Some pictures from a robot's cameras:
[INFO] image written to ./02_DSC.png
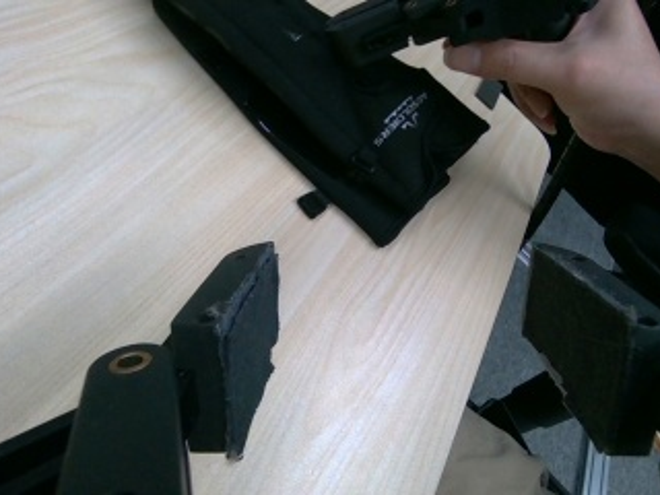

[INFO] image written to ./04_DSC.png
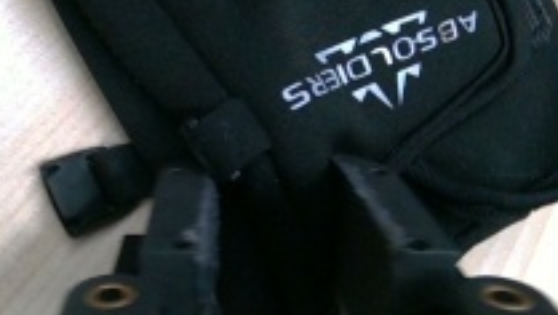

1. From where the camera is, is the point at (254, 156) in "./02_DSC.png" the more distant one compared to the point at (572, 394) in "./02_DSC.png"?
yes
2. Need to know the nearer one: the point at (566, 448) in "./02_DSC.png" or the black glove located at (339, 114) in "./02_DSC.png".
the black glove located at (339, 114) in "./02_DSC.png"
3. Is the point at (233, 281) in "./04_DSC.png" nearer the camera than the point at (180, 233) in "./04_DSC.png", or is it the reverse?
the point at (180, 233) in "./04_DSC.png"
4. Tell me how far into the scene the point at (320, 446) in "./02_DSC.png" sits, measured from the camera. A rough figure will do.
0.19 metres
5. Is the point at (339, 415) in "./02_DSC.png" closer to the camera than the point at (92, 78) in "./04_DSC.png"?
no
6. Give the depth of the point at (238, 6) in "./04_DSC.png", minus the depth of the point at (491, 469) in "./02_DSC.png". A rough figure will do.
-0.22 metres
